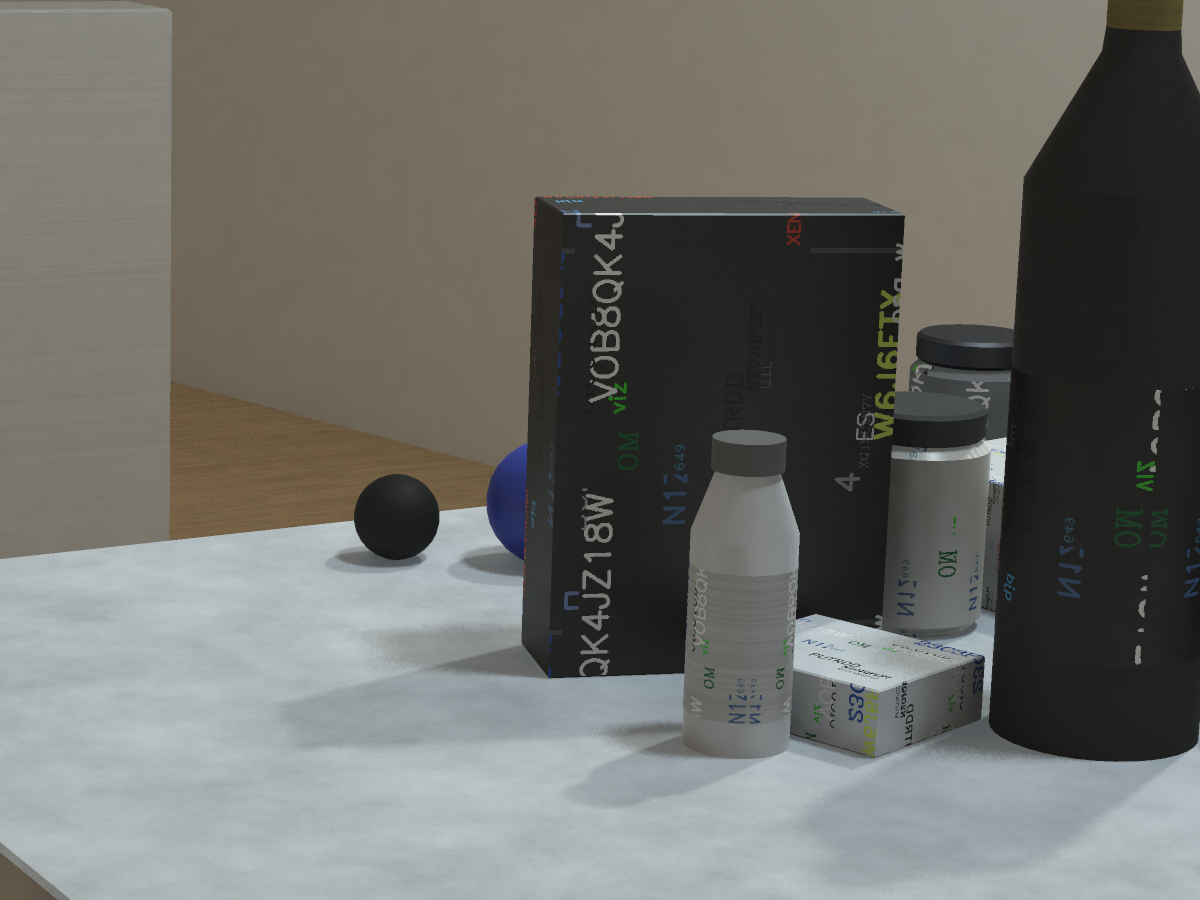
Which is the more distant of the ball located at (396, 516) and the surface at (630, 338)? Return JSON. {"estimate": "ball located at (396, 516)"}
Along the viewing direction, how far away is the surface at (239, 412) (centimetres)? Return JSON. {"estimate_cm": 567}
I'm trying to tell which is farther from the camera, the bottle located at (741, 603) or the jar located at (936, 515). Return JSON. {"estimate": "jar"}
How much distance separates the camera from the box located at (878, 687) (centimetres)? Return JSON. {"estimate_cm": 121}
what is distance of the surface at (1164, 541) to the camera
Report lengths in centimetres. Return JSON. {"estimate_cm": 121}
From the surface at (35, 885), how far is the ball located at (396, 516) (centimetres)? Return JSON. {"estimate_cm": 46}
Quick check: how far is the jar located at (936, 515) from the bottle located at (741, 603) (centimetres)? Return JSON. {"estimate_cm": 21}
